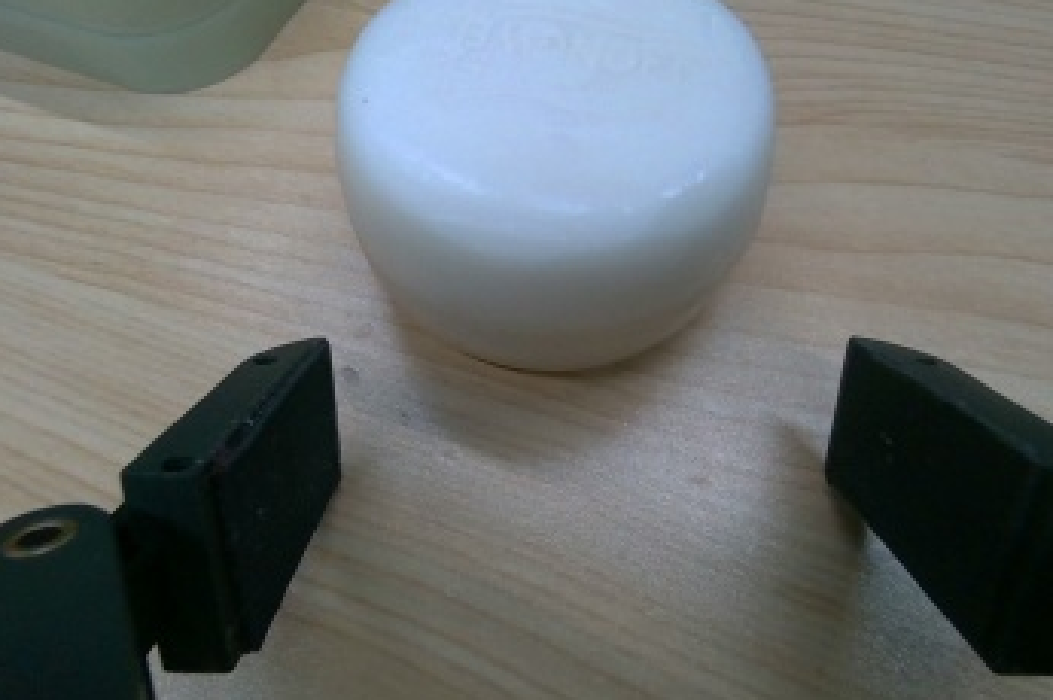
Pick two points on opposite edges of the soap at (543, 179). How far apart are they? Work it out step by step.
Physical span ≈ 5.8 cm
Edges: (342, 179), (768, 179)
Span in pixels = 768 - 342 = 426 px
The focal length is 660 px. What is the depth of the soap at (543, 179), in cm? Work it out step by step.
Depth = focal length * physical span / span in pixels = 660 * 5.8 / 426 = 9.0 cm
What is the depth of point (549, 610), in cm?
9.5
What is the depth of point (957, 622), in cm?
6.9
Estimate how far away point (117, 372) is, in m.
0.113
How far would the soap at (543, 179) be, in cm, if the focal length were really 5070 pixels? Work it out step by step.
Depth = focal length * physical span / span in pixels = 5070 * 5.8 / 426 = 69.0 cm
